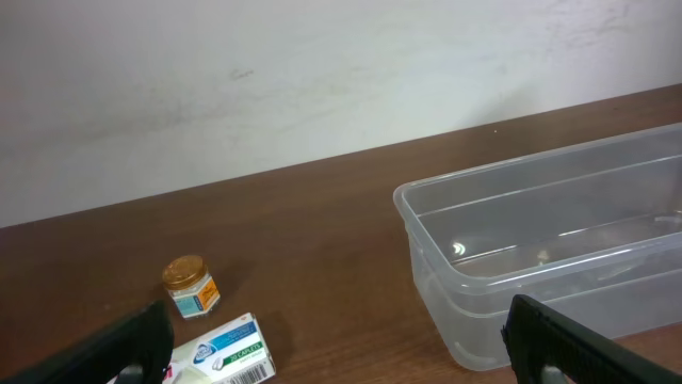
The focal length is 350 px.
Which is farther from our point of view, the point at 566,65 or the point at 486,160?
the point at 566,65

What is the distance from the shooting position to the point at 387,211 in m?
0.447

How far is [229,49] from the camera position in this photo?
1.696ft

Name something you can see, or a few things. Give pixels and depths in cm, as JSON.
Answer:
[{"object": "jar", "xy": [190, 287], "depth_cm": 31.4}, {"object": "box", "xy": [218, 352], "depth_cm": 25.9}, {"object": "container", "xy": [469, 310], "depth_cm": 21.1}]

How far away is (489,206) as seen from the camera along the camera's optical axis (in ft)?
1.061

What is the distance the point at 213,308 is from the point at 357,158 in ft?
1.157

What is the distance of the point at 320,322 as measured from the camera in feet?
1.012

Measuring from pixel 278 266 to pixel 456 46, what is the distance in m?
0.464

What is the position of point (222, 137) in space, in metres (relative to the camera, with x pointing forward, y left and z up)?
(0.574, 0.200, 0.093)

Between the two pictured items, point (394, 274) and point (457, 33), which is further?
point (457, 33)

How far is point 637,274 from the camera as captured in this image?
215 millimetres

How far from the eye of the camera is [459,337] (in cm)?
23.9

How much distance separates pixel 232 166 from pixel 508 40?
1.725 ft

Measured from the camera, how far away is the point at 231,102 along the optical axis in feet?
1.809

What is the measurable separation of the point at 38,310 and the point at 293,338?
30.4cm

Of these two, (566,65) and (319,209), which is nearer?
(319,209)

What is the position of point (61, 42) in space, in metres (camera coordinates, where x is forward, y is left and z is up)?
(0.473, 0.389, 0.208)

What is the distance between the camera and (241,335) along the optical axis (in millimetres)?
270
